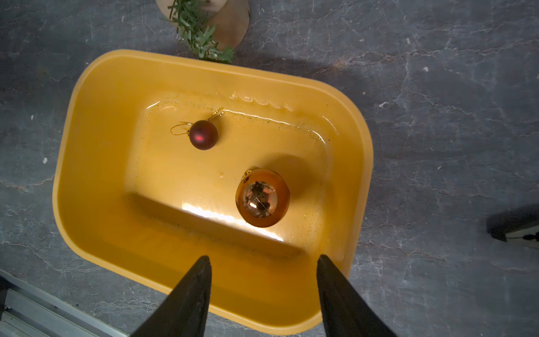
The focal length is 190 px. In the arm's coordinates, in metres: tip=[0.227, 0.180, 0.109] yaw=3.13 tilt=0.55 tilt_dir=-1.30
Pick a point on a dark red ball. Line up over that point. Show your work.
Dark red ball: at (203, 131)
Going straight down, the gripper lands at: (282, 225)
Gap right in the picture ~ -0.075 m
Gap up in the picture ~ 0.085 m
Picture right, in the arm's axes = (cos(yaw), sin(yaw)) = (cos(3.13), sin(3.13)) = (-1.000, 0.012)
Picture up, in the arm's axes = (-sin(yaw), cos(yaw)) = (-0.012, -1.000)
Move = gap right * picture right + gap up * picture up = -0.075 * (-1.000, 0.012) + 0.085 * (-0.012, -1.000) = (0.074, -0.086) m
New position = tip + move = (0.227, 0.180) + (0.074, -0.086) = (0.301, 0.094) m
Distance to move = sqrt(0.074**2 + (-0.086)**2) = 0.113 m
Lined up before moving (within 0.02 m)? 0.113 >= 0.02, so no
